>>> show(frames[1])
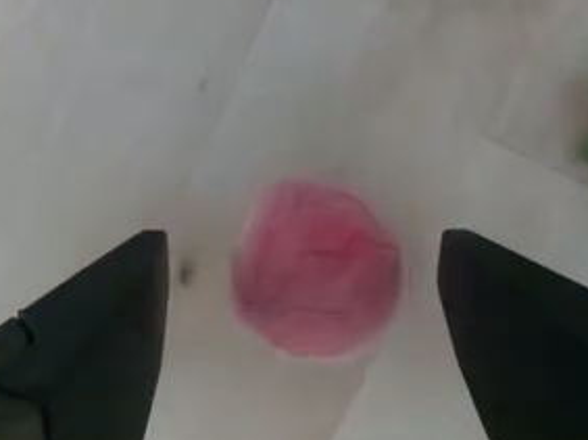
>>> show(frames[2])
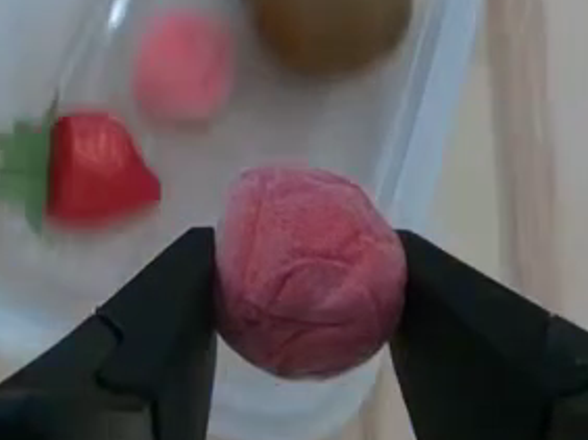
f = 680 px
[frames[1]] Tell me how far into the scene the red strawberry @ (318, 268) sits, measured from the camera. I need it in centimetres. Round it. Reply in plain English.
The camera sees the red strawberry @ (318, 268) at a depth of 12 cm.

